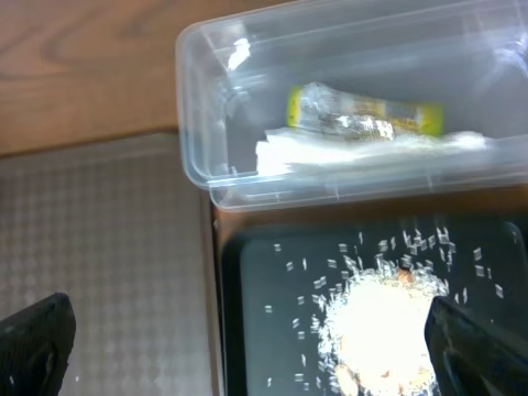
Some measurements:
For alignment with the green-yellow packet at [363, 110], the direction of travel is right.
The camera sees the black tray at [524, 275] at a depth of 29.9 cm.
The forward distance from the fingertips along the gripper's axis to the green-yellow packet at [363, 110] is 24.8 cm.
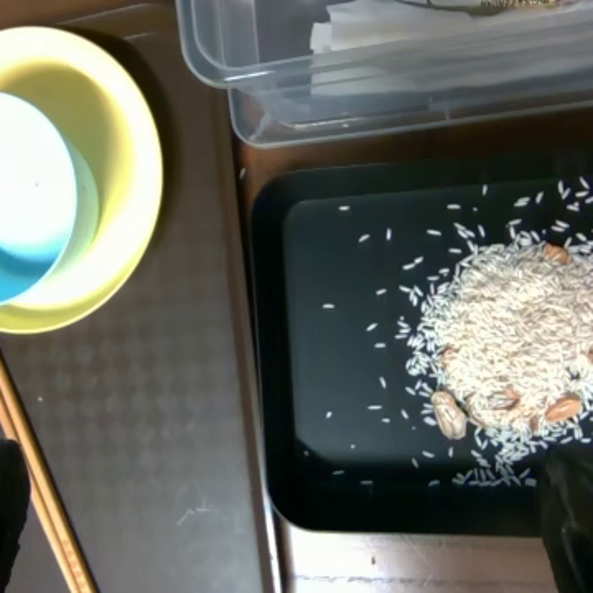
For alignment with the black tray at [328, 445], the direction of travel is right.
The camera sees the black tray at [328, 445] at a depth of 31.2 cm.
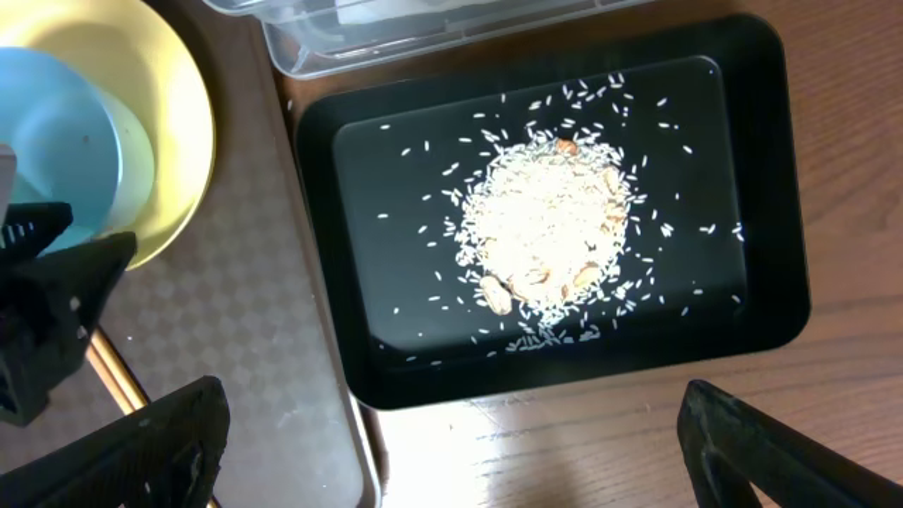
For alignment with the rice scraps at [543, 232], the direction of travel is right.
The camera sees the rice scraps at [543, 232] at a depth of 29.3 cm.
